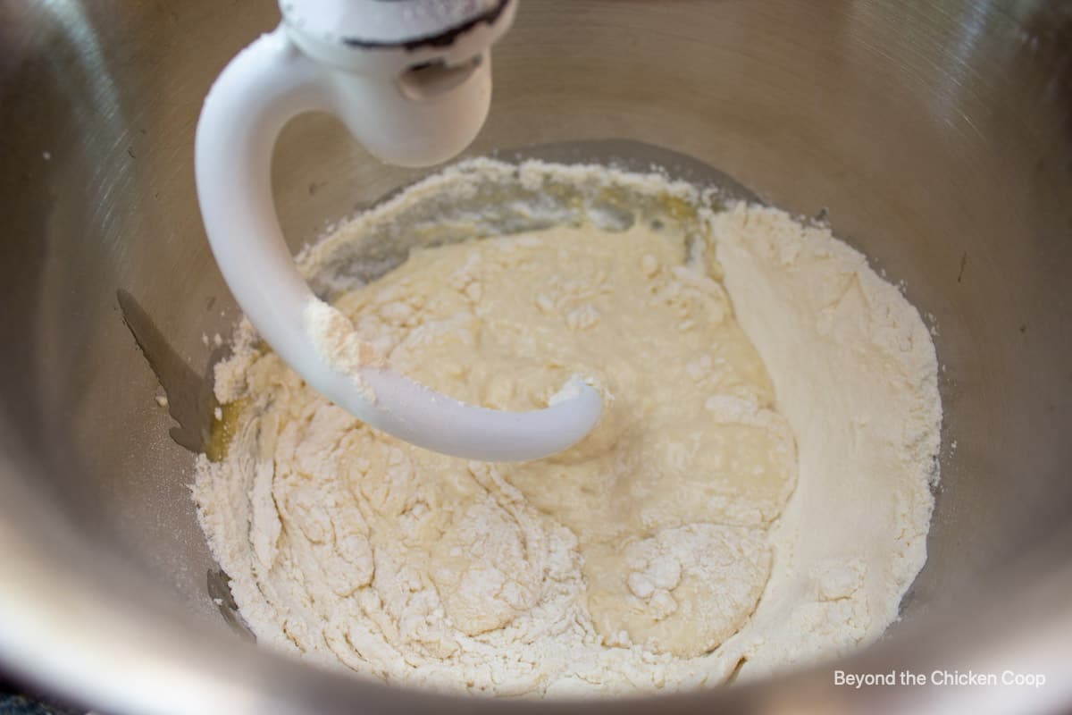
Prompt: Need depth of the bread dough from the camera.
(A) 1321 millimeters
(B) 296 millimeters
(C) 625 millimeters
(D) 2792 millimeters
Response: (B)

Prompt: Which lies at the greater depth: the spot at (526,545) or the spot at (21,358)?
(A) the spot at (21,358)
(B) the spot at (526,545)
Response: (B)

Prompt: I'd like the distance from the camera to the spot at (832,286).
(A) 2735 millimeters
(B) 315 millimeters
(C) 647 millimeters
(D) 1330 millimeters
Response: (B)

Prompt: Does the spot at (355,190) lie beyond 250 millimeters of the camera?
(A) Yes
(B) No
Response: (A)

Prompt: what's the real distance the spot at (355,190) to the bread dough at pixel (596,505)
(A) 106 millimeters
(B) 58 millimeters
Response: (A)

